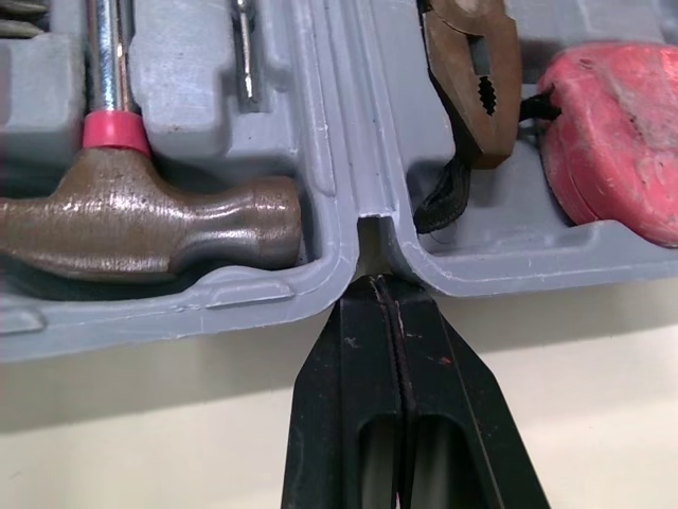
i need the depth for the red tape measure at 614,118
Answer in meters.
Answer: 0.102 m.
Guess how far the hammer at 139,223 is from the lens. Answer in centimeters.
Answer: 7.9 cm.
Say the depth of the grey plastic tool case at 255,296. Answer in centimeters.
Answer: 7.7 cm.
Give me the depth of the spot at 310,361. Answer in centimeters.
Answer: 6.9 cm.
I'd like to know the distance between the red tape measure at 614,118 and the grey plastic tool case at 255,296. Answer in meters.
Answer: 0.098 m.
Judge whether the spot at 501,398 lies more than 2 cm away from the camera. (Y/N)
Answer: Y.
